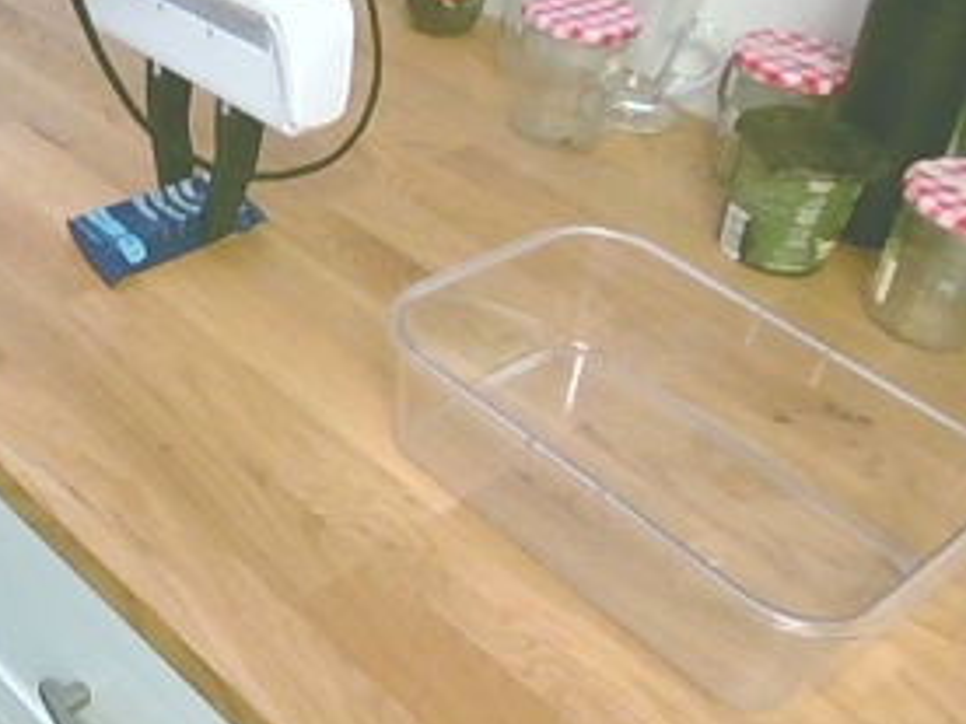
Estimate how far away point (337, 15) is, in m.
0.702
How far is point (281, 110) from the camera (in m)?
0.716
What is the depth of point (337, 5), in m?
0.702
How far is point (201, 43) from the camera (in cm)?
75.3
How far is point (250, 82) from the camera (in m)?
0.730
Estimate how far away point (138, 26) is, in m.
0.793
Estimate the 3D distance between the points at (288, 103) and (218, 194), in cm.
10.5
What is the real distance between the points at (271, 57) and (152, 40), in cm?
10.7
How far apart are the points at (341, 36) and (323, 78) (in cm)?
2.3
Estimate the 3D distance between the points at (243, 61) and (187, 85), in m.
0.089
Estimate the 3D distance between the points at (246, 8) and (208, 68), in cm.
5.2
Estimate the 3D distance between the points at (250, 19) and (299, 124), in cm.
6.2
